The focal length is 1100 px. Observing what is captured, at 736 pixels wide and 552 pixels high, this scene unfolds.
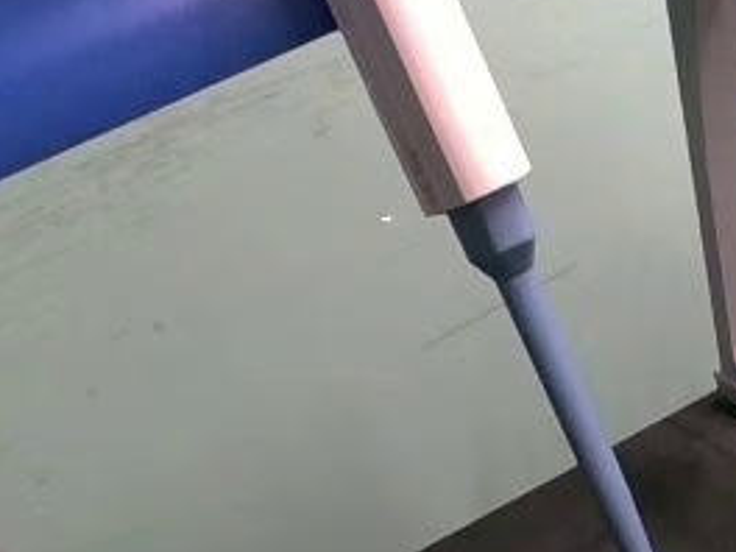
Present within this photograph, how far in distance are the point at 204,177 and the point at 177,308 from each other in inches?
3.27

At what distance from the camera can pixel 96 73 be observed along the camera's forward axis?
0.255 meters

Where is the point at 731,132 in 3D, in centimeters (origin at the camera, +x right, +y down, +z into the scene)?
(12.2, -4.8, 36.7)

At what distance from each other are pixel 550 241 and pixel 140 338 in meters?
0.282

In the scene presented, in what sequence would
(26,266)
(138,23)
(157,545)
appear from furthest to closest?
(157,545) > (26,266) > (138,23)

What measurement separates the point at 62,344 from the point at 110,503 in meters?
0.109

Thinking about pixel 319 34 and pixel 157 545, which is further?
pixel 157 545

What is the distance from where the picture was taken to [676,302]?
2.603ft

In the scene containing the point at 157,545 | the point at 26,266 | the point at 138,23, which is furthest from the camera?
the point at 157,545

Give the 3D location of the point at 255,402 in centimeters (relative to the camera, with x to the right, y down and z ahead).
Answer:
(-7.3, 8.3, 71.6)

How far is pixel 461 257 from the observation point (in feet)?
2.425

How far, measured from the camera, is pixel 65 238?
2.173 feet

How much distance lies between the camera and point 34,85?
9.96 inches

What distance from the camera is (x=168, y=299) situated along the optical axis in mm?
685

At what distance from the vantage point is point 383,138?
70.1 cm

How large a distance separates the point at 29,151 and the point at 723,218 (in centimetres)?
24.0

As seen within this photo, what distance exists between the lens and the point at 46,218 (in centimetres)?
65.8

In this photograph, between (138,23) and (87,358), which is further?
(87,358)

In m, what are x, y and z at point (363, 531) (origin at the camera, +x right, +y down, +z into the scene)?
(-0.003, 0.178, 0.756)

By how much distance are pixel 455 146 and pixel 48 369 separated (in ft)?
1.639

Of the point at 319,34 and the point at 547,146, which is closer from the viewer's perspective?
the point at 319,34

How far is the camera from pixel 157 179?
0.667 meters

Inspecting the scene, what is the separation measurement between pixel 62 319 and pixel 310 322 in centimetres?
15.3
